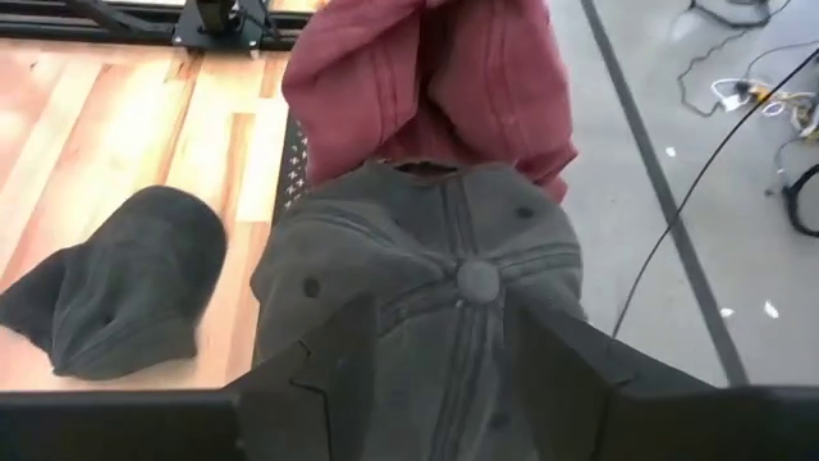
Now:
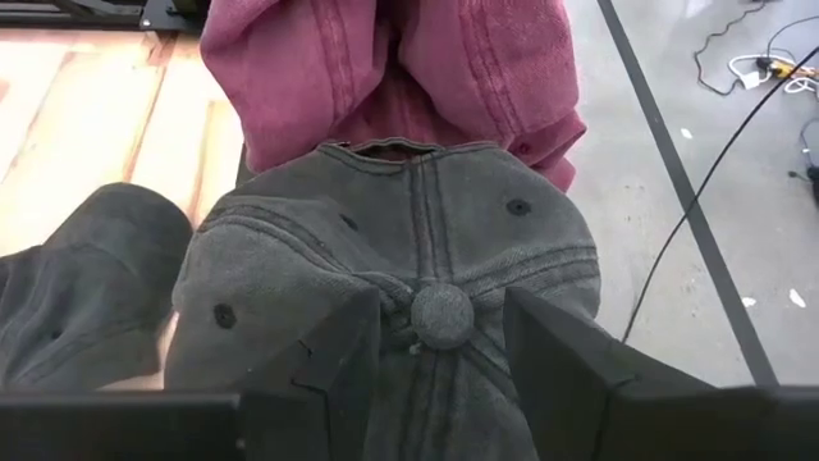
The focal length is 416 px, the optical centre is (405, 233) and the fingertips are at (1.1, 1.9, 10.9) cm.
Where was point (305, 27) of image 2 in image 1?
[364, 72]
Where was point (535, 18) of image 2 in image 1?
[543, 72]
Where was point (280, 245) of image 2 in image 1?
[356, 234]
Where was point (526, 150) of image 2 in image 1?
[529, 168]
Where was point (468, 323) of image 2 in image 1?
[496, 286]
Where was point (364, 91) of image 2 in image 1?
[403, 120]
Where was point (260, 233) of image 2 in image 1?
[339, 226]
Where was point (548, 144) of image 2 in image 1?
[547, 164]
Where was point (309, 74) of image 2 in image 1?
[364, 107]
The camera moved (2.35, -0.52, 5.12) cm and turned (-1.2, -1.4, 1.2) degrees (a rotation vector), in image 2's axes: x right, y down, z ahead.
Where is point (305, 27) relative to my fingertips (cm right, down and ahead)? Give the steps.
Same point in image 1: (364, 72)
Lens distortion: small
Without the rotation = (364, 72) rotated by (1.2, 1.4, -1.2) degrees = (370, 63)
Shift in x = 370 − 305 = 65 px
Pixels from centre = 370 − 405 = -35 px
Depth = (focal length × move right − pixels from centre × move ahead) / shift = (416 × 2.35 − (-35) × 5.12) / 65 = (977.6 − (-179.2)) / 65 = 1156.8 / 65 = 17.8 cm
Right of the camera = (x − centre x) × depth / focal length = (305 − 405) × 17.8 / 416 = -4.3 cm
Down from the camera = (y − centre y) × depth / focal length = (27 − 233) × 17.8 / 416 = -8.8 cm
From the fingertips = (right, down, depth) − fingertips = (-4.3, -8.8, 17.8) − (1.1, 1.9, 10.9) = (-5.4, -10.7, 6.9) cm
Between the fingers? no
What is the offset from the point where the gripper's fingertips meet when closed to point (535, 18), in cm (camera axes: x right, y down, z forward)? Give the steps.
Same point in image 1: (543, 72)
Lens distortion: small
Without the rotation = (543, 72) rotated by (1.2, 1.4, -1.2) degrees = (552, 57)
Shift in y = 57 − 18 = 39 px
Pixels from centre = 57 − 233 = -176 px
Depth = (focal length × move down − pixels from centre × move ahead) / shift = (416 × (-0.52) − (-176) × 5.12) / 39 = (-216.32 − (-901.12)) / 39 = 684.8 / 39 = 17.6 cm
Right of the camera = (x − centre x) × depth / focal length = (535 − 405) × 17.6 / 416 = 5.5 cm
Down from the camera = (y − centre y) × depth / focal length = (18 − 233) × 17.6 / 416 = -9.1 cm
From the fingertips = (right, down, depth) − fingertips = (5.5, -9.1, 17.6) − (1.1, 1.9, 10.9) = (4.4, -11.0, 6.7) cm
Between the fingers? no
